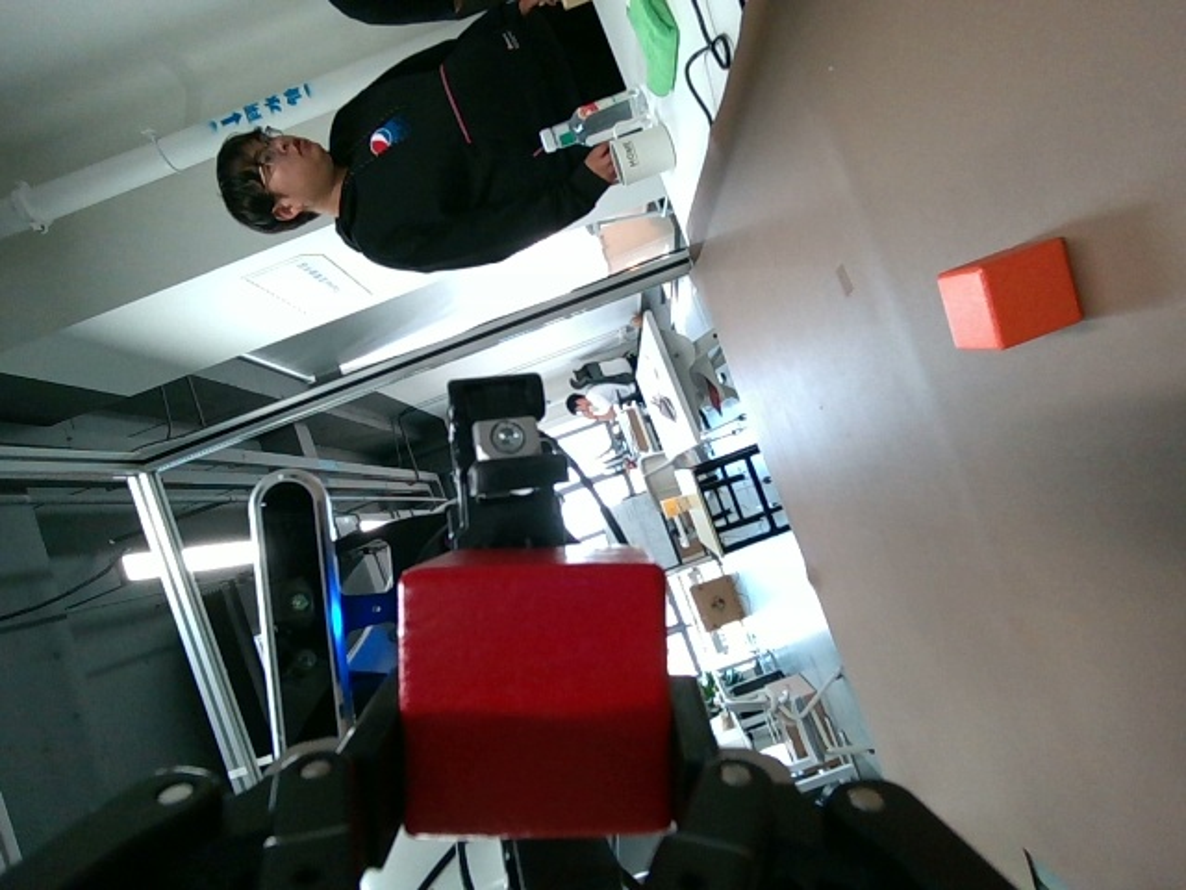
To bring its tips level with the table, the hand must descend 12 inches.
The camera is 11 inches above the table.
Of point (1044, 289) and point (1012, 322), point (1012, 322) is higher.
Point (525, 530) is 12 inches above the table.
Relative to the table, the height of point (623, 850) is 12 inches.
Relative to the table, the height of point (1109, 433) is 0 inches.
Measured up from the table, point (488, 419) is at 12 inches.
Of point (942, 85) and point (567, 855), point (567, 855) is higher.
